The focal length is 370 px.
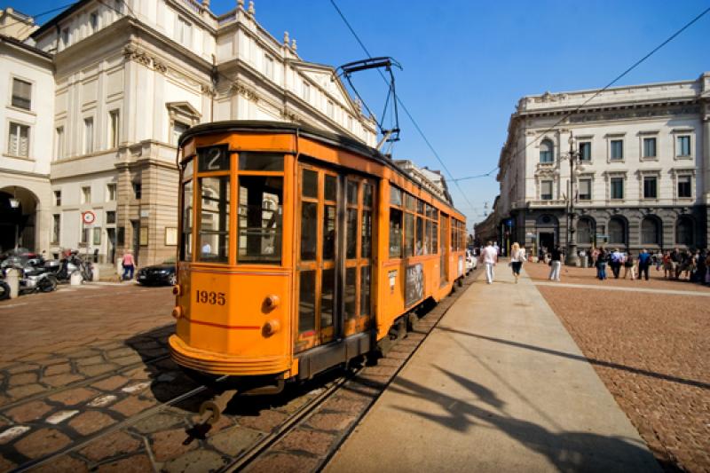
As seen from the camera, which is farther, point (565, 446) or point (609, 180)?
point (609, 180)

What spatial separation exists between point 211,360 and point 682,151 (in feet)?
169

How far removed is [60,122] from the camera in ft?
83.2

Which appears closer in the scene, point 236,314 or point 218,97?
point 236,314

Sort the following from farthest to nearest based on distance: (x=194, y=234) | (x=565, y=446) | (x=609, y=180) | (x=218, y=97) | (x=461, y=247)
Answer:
(x=609, y=180) → (x=218, y=97) → (x=461, y=247) → (x=194, y=234) → (x=565, y=446)

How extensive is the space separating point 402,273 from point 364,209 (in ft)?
4.99

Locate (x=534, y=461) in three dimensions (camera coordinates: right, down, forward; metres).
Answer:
(1.38, 1.73, 2.81)

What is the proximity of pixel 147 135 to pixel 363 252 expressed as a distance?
21.9m

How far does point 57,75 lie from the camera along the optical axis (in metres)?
25.8

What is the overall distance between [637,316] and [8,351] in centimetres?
1222

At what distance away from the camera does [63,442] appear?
3158mm

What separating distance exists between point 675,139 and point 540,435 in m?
49.4

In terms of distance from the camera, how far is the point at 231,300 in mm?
3314

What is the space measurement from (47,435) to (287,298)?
2.44 metres

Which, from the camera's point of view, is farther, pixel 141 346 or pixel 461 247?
pixel 461 247

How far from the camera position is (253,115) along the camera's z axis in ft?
86.3

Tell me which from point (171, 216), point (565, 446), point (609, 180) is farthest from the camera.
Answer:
point (609, 180)

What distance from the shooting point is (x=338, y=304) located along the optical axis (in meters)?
4.01

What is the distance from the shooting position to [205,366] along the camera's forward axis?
3209mm

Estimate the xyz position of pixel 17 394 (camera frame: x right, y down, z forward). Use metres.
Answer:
(-3.81, 1.78, 4.14)

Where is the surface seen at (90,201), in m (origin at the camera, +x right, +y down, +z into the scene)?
(-17.20, -2.25, 23.88)

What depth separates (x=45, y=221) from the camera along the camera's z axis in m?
25.7

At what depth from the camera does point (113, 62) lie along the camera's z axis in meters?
22.3
